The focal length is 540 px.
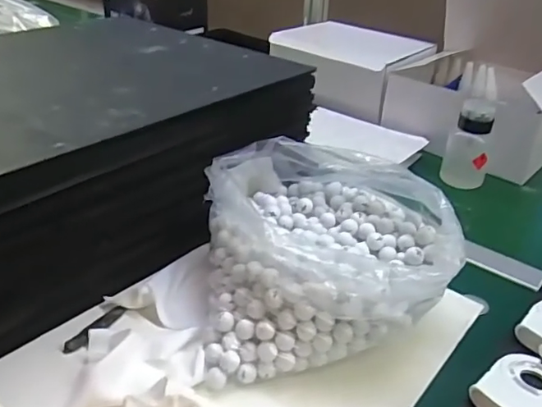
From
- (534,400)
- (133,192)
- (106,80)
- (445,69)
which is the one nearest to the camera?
(534,400)

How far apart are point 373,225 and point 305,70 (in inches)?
8.74

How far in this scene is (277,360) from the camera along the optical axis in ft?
1.434

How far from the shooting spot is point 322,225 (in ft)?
1.728

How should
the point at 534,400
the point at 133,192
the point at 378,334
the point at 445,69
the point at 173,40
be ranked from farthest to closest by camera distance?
the point at 445,69
the point at 173,40
the point at 133,192
the point at 378,334
the point at 534,400

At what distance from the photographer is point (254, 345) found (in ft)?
1.444

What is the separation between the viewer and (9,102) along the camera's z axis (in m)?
0.496

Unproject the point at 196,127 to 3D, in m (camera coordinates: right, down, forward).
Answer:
(-0.074, -0.076, 0.535)

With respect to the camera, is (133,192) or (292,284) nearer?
(292,284)

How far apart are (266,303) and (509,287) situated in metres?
0.287

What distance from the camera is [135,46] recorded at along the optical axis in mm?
700

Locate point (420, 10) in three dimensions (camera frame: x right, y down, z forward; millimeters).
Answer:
(471, -611, 1693)

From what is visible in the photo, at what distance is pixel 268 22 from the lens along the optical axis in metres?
1.319

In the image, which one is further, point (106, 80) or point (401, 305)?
point (106, 80)

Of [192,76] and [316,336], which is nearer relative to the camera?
[316,336]

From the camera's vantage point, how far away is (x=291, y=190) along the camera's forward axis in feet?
1.975

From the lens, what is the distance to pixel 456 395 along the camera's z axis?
0.435m

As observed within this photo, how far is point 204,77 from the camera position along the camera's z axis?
1.958 feet

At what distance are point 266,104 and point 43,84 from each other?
0.232m

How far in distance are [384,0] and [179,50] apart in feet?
4.334

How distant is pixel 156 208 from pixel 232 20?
3.139 ft

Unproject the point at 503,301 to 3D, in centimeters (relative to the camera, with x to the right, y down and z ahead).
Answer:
(23.6, 10.0, 54.3)

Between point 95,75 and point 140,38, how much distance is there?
0.568 ft
